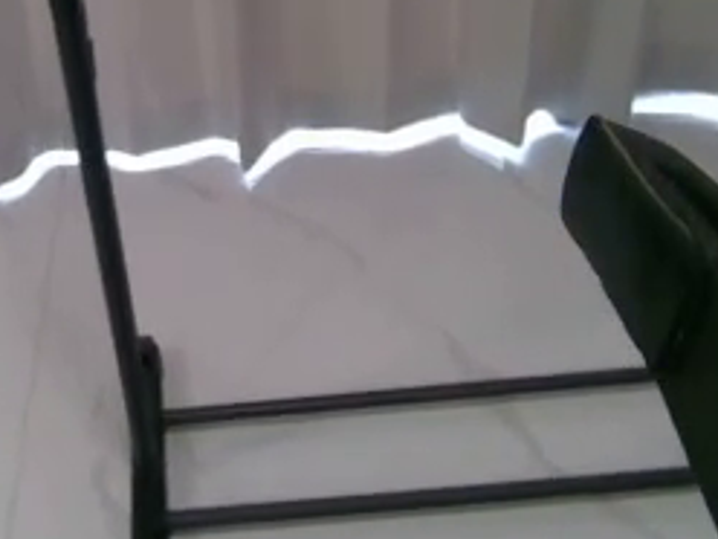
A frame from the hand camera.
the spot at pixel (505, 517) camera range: 101.4 centimeters.
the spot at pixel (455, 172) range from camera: 152.5 centimeters.
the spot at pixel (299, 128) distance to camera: 156.4 centimeters.
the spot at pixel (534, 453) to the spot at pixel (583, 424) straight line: 7.3 centimeters.
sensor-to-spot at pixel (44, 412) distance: 109.2 centimeters.
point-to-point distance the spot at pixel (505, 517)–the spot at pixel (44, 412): 51.9 centimeters.
